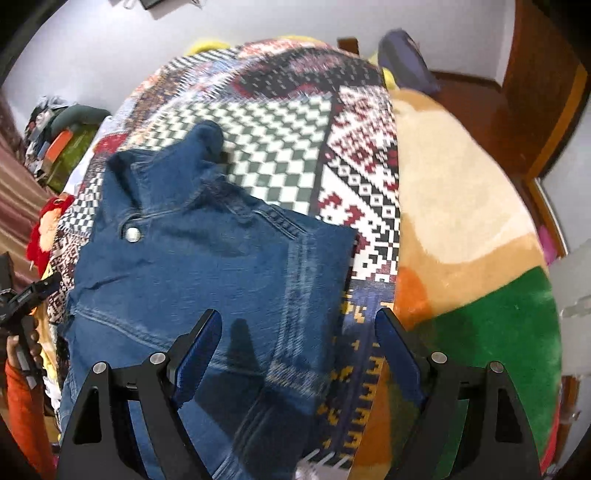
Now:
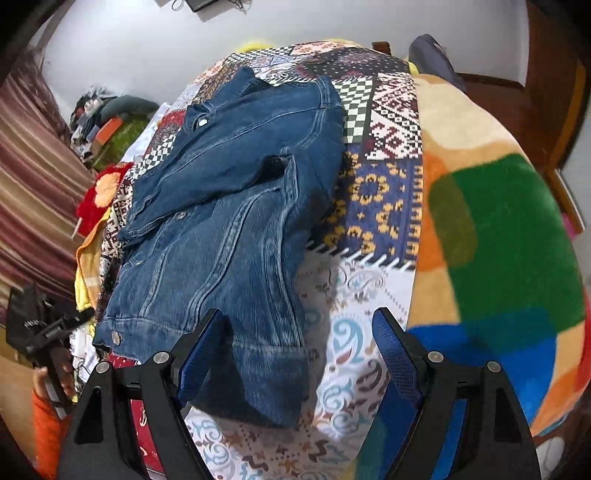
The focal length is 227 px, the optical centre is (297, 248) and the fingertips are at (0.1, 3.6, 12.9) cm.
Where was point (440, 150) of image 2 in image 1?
[425, 265]
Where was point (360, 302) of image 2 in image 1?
out of view
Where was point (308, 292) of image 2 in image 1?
out of view
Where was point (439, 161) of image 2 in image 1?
[421, 289]
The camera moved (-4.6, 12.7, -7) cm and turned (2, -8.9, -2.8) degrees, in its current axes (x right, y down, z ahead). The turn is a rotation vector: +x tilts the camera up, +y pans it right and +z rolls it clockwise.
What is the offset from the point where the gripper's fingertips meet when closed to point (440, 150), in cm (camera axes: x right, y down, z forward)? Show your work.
In image 1: (425, 265)
Lens distortion: too large to triangulate
Estimated depth ~ 19.2 cm
Right of the camera ~ 15.4 cm
Down from the camera ~ -10.5 cm
Offset = (right, down, depth) - fingertips = (15.4, -10.5, 19.2) - (0.1, 3.6, 12.9) = (15.3, -14.1, 6.3) cm
Would closing now pinch that exact spot? no
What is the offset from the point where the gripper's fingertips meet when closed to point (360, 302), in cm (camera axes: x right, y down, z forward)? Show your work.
In image 1: out of view, so can't triangulate
Estimated depth ~ 13.8 cm
Right of the camera ~ 4.0 cm
Down from the camera ~ 3.5 cm
Offset = (right, down, depth) - fingertips = (4.0, 3.5, 13.8) - (0.1, 3.6, 12.9) = (3.9, -0.1, 0.9) cm
Would closing now pinch that exact spot? maybe
